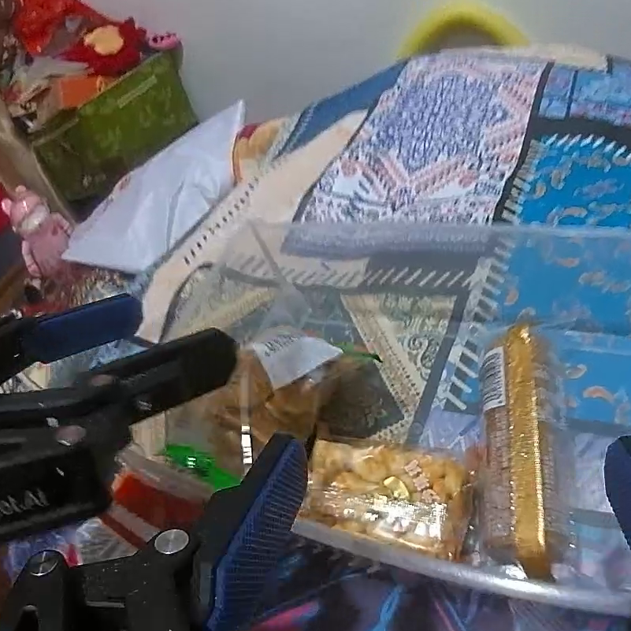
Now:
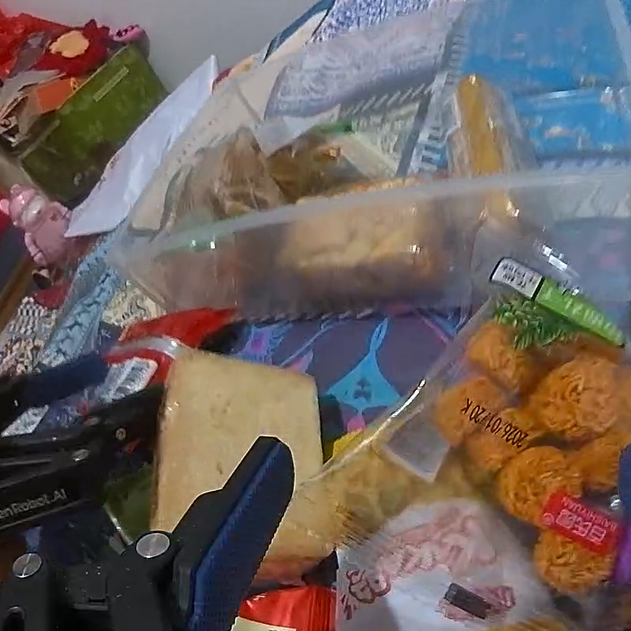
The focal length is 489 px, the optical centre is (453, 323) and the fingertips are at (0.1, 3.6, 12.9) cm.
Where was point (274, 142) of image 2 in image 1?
[287, 373]
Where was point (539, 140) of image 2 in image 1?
[577, 400]
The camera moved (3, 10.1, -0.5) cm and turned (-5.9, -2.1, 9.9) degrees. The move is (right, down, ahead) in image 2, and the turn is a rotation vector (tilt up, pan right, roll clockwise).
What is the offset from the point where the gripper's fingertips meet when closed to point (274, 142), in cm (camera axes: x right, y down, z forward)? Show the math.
Same point in image 1: (287, 373)
Lens distortion: too large to triangulate
Estimated depth ≈ 21.4 cm
Right of the camera ≈ -8.6 cm
Down from the camera ≈ -8.7 cm
Offset = (right, down, depth) - fingertips = (-8.6, -8.7, 21.4) - (0.1, 3.6, 12.9) = (-8.7, -12.3, 8.5) cm
Between the fingers? no
